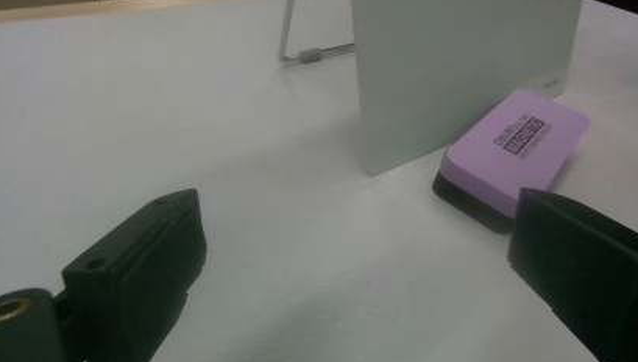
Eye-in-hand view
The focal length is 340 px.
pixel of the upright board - column 451, row 64
